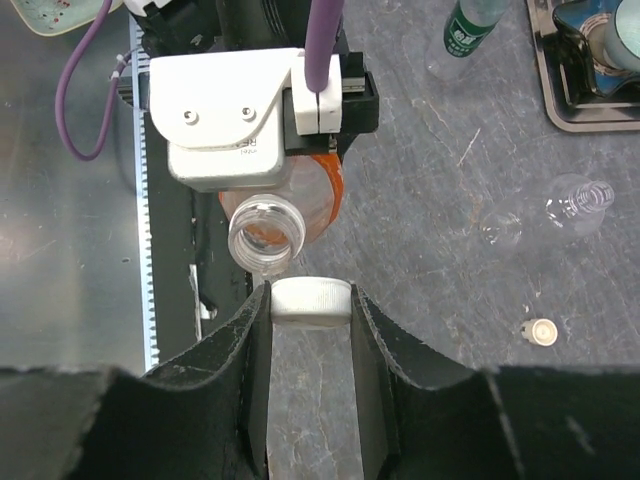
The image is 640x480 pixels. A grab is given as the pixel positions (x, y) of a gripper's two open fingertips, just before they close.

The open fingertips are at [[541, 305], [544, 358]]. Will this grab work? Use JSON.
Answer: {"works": true}

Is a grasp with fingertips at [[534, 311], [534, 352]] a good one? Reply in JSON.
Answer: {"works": true}

